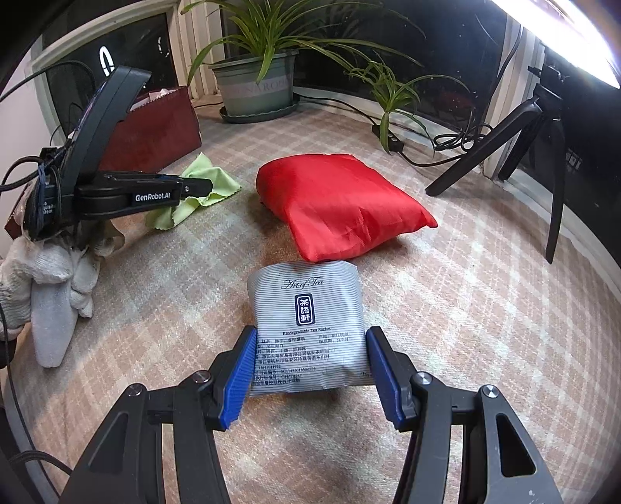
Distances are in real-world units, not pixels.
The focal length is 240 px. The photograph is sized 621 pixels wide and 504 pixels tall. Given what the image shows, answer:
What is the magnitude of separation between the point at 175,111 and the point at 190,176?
14.7 centimetres

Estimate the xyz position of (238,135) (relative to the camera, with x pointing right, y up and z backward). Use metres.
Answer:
(-0.111, 0.199, -0.307)

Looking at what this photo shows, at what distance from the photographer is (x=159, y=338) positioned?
138mm

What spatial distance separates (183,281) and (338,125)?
1.014 feet

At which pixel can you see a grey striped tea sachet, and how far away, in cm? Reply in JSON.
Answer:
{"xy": [307, 322], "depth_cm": 11.7}

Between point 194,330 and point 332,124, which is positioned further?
point 332,124

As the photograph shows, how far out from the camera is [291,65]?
285mm

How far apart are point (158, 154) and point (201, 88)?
43.2cm

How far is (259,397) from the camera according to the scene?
4.74 inches

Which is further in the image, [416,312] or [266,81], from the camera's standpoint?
[266,81]

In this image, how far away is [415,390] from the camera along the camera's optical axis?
0.227ft

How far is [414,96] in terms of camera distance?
230 mm

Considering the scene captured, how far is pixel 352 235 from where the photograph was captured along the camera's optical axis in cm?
14.2

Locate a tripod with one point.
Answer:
(502, 133)

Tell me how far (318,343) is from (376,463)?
3.16 inches

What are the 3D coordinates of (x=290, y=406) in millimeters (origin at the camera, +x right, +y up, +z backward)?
(-12, -77, -118)

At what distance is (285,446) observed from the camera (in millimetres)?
104

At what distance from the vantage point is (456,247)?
181 mm

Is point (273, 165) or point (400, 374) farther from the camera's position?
point (273, 165)
